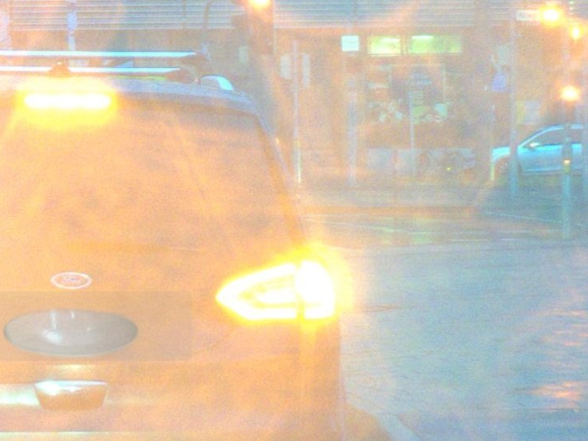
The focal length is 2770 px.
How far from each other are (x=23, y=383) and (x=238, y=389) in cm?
64

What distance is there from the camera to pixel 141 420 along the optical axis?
8.10 m

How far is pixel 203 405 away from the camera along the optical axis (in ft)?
26.8

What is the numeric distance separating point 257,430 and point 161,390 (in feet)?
1.03

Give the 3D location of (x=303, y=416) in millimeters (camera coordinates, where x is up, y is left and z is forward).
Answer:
(-576, -28, 8206)

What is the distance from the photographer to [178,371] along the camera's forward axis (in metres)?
8.15

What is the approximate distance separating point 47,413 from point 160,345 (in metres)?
0.38

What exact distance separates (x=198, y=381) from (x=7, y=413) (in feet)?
1.87

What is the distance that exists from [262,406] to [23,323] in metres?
0.75

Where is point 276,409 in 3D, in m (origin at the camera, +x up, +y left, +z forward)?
(-0.56, 0.05, 8.18)

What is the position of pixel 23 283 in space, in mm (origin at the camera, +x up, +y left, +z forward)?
(-182, 790, 8076)

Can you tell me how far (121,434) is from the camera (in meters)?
8.11

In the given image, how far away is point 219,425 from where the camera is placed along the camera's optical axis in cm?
818

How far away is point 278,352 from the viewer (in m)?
8.17

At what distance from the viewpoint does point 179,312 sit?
8116mm

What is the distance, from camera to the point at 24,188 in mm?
8145

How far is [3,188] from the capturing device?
8.10m
